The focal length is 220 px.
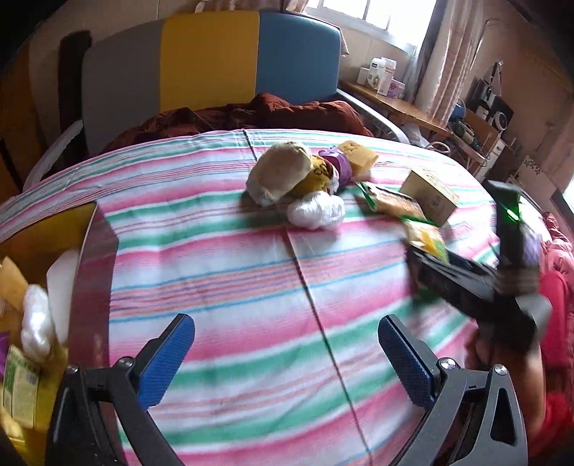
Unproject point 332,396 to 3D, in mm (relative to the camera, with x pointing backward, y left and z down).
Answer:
(-134, -35, 109)

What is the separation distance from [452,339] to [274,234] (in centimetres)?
23.2

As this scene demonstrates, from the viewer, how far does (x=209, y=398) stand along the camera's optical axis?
0.122 metres

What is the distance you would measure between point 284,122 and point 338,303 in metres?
0.524

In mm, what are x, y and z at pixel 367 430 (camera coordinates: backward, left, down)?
(-117, -63, 139)

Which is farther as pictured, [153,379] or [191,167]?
[191,167]

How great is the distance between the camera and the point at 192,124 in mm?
500

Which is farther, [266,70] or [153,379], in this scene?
[266,70]

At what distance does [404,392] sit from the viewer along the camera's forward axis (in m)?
0.138

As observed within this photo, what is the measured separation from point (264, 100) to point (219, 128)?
6.75 inches

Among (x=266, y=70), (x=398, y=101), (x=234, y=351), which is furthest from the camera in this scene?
(x=398, y=101)

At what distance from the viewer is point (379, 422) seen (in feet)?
0.399

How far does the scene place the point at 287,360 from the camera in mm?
149

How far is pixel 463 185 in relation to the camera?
0.442 m

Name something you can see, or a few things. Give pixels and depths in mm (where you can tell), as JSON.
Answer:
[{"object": "gold tray", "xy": [43, 229]}, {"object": "cracker packet", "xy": [425, 238], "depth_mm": 225}, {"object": "white plastic ball", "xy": [36, 328]}, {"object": "green-labelled packet", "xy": [20, 387]}, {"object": "white block", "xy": [63, 283]}, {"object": "dark red cloth", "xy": [251, 115], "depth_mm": 594}]

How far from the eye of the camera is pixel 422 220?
0.891 feet

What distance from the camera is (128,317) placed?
145mm

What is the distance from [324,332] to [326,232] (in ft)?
0.367
